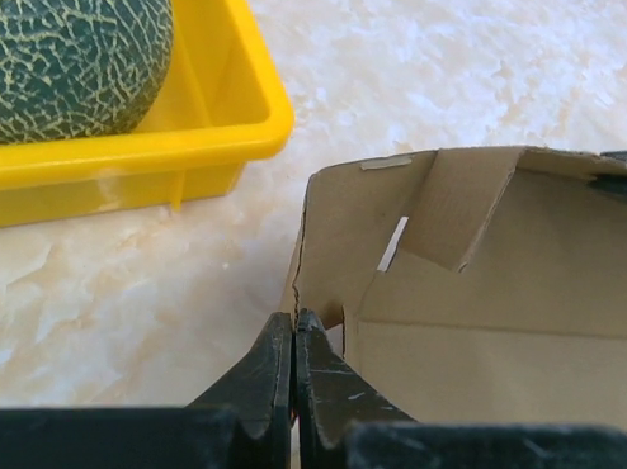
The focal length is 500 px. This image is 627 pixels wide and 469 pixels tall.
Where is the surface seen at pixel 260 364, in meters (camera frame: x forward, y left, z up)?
(0.099, 0.011, -0.026)

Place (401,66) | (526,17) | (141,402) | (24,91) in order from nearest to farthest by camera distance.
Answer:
(24,91) < (141,402) < (401,66) < (526,17)

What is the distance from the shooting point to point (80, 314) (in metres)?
0.20

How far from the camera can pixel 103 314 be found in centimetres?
20.9

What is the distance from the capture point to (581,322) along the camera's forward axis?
0.822 feet

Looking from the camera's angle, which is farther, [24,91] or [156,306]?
[156,306]

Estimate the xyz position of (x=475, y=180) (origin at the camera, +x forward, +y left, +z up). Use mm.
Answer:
(161, -51, 17)

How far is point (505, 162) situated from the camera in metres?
0.15

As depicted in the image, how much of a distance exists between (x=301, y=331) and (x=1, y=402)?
135mm

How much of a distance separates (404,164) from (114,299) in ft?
0.45

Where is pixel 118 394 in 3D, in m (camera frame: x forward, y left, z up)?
(0.195, 0.079, -0.065)

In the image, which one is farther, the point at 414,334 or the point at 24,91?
the point at 414,334

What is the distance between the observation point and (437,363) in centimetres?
23.6

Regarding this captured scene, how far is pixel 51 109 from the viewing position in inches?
6.44

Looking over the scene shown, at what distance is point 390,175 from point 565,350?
0.16m

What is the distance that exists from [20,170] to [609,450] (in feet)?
0.59

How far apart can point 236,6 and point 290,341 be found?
0.18 meters

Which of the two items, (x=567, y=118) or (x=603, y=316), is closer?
(x=603, y=316)

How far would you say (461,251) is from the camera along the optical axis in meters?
0.17

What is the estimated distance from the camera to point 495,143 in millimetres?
349

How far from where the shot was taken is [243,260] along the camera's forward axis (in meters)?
0.24

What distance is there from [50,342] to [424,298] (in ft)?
0.53

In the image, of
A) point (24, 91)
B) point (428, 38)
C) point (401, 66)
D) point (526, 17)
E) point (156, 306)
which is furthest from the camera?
point (526, 17)
